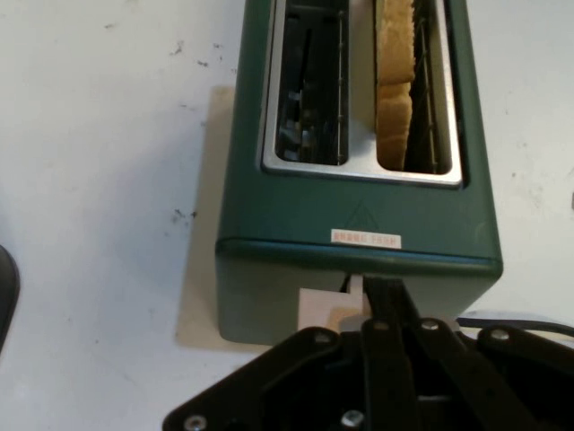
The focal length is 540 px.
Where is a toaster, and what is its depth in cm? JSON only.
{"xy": [316, 215], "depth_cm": 23.8}
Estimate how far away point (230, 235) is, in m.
0.234
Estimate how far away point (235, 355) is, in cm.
36.4
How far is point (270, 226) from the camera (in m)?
0.235
